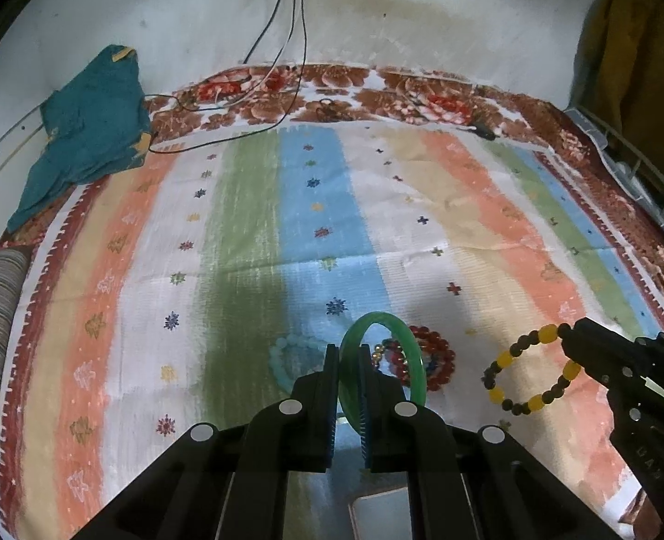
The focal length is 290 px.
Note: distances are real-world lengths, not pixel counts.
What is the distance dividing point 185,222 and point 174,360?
21.4 cm

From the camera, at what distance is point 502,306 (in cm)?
30.7

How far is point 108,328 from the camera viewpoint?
266mm

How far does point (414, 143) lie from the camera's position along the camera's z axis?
1.841 feet

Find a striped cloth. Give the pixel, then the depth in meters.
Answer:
(296,221), 0.388 meters

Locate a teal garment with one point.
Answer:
[88, 133]

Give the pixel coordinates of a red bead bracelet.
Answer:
(439, 355)

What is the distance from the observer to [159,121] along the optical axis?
0.598 metres

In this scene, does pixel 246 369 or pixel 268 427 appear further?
pixel 246 369

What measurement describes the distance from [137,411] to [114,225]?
0.325 metres

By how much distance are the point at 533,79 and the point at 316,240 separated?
1.170 metres

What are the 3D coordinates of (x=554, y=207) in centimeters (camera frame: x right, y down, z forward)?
(48.8, -14.7, 47.7)

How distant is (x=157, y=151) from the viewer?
52.3cm

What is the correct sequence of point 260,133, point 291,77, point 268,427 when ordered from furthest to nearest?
point 291,77
point 260,133
point 268,427

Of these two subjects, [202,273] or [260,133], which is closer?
[202,273]

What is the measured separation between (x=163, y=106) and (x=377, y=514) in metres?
0.983

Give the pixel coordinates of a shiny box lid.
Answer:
[379, 530]

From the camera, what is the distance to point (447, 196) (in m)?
0.441

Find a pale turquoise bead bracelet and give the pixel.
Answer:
[277, 355]

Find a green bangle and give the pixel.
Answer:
(414,350)

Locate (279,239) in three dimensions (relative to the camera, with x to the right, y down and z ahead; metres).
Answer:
(-0.069, -0.040, 0.365)

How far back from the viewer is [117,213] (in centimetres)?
39.6

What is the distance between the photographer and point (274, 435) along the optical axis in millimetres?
63
